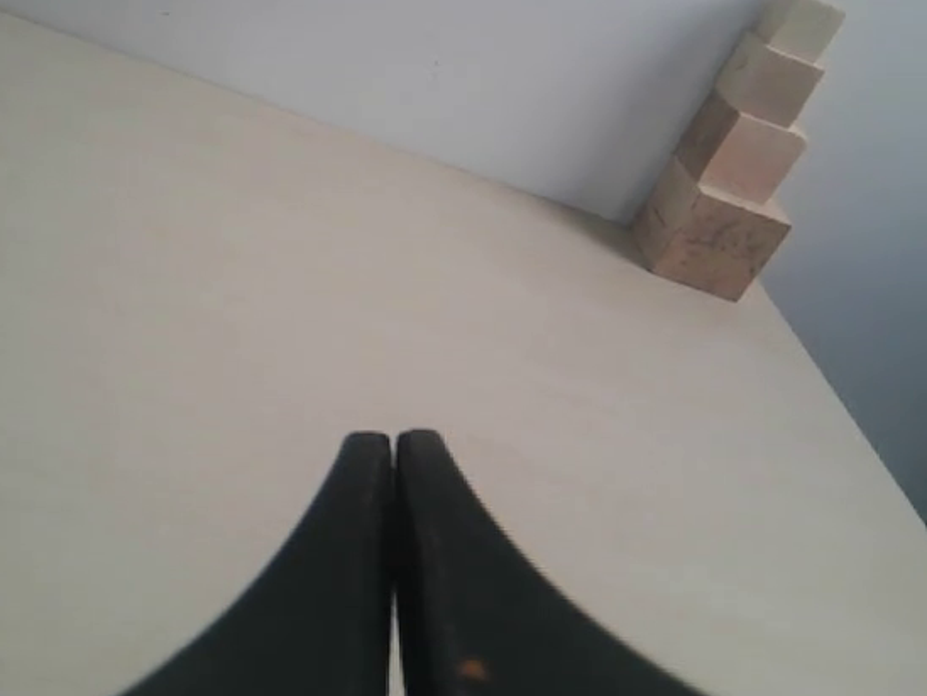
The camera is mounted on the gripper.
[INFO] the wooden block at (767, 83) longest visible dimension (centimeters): 6.3
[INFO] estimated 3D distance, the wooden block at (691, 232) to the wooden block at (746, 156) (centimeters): 6.9
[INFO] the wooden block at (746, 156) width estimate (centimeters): 5.6
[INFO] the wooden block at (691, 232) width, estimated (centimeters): 10.2
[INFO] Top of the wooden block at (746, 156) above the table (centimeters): 13.1
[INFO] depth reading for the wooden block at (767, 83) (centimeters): 61.5
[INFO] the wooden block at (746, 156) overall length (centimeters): 8.1
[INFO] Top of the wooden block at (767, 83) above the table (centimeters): 17.8
